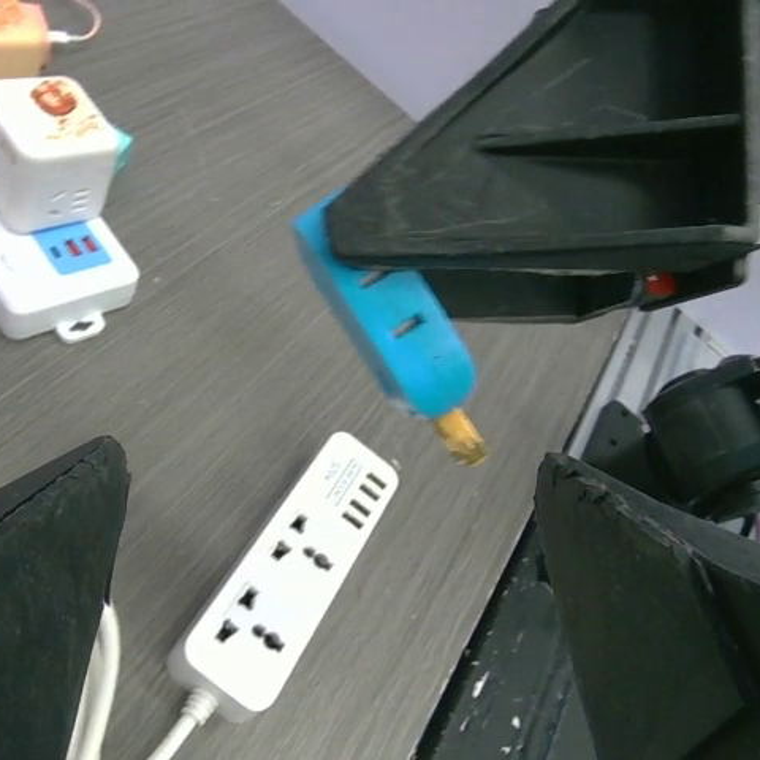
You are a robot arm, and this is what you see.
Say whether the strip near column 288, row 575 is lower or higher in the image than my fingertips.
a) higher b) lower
b) lower
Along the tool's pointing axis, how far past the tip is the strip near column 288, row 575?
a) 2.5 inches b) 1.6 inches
a) 2.5 inches
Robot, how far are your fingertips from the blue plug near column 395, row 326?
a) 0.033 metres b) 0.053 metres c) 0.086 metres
a) 0.033 metres
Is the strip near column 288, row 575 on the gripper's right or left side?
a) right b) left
b) left
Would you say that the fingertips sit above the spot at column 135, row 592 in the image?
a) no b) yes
b) yes
